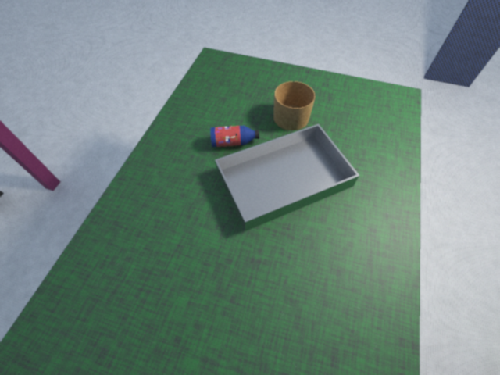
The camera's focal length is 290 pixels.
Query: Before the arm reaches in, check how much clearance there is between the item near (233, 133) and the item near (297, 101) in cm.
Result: 9.0 cm
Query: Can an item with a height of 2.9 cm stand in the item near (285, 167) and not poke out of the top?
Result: yes
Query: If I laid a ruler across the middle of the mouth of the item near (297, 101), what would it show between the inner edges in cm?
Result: 13.0 cm
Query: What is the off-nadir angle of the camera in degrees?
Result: 32°
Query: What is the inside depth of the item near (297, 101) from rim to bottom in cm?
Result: 10.0 cm
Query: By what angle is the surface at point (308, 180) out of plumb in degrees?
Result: 90°
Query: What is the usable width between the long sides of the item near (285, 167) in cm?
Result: 21.6 cm
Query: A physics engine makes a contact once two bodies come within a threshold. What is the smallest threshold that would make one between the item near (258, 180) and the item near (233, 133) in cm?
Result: 4.7 cm
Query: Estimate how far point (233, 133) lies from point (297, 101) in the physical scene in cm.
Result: 29.9 cm
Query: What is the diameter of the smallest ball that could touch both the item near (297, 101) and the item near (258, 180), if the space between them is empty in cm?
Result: 4.8 cm
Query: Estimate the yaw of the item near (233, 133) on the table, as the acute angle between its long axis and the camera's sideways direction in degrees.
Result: 5°
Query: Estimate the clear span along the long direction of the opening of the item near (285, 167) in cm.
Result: 35.3 cm
